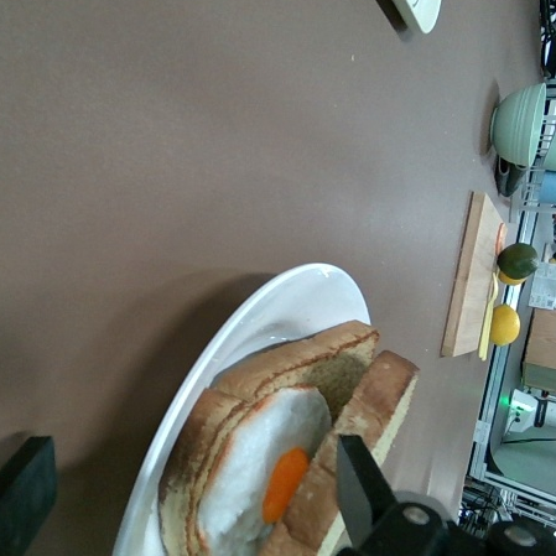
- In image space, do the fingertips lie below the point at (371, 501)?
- No.
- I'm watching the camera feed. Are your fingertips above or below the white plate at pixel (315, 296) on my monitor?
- The fingertips appear below the white plate at pixel (315, 296) in the image.
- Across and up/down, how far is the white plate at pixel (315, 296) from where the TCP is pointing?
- 5.5 centimeters to the right and 3.9 centimeters up in the tool frame.
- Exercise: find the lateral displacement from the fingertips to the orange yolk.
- I'd say 4.0 centimeters to the right.
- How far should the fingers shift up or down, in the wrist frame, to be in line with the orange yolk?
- Approximately 3.4 centimeters down.
